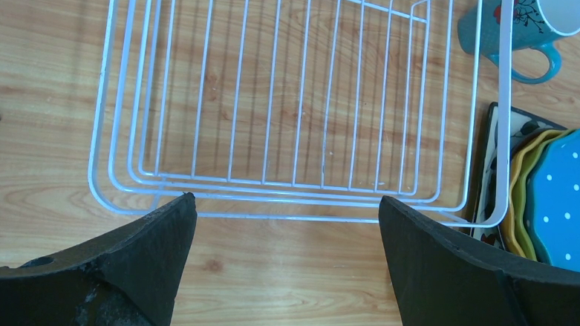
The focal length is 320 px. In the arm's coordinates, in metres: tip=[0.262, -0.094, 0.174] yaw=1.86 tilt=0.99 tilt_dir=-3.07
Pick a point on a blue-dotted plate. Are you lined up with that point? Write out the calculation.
Blue-dotted plate: pixel (563, 182)
Where the gripper would land if it went straight down: (241, 194)
Offset right in the image ≈ 0.369 m
Offset up in the image ≈ 0.016 m
Image right, in the arm's axes = (cos(yaw), sin(yaw)) = (cos(1.86), sin(1.86)) = (-0.285, 0.958)
Image up, in the arm's axes = (-sin(yaw), cos(yaw)) = (-0.958, -0.285)
Move = offset right × image right + offset up × image up = 0.369 × (-0.285, 0.958) + 0.016 × (-0.958, -0.285) = (-0.120, 0.349) m
New position = tip + move = (0.262, -0.094) + (-0.120, 0.349) = (0.142, 0.255) m
Distance to move = √((-0.120)² + 0.349²) = 0.369 m
Lined up (within 0.02 m)? 0.369 ≥ 0.02, so no
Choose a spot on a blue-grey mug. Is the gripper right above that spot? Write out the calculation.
Blue-grey mug: pixel (552, 5)
Where the gripper would land if it went straight down: (241, 194)
Offset right in the image ≈ 0.319 m
Offset up in the image ≈ 0.203 m
Image right, in the arm's axes = (cos(yaw), sin(yaw)) = (cos(1.86), sin(1.86)) = (-0.285, 0.958)
Image up, in the arm's axes = (-sin(yaw), cos(yaw)) = (-0.958, -0.285)
Move = offset right × image right + offset up × image up = 0.319 × (-0.285, 0.958) + 0.203 × (-0.958, -0.285) = (-0.285, 0.248) m
New position = tip + move = (0.262, -0.094) + (-0.285, 0.248) = (-0.023, 0.154) m
Distance to move = √((-0.285)² + 0.248²) = 0.378 m
Lined up (within 0.02 m)? 0.378 ≥ 0.02, so no
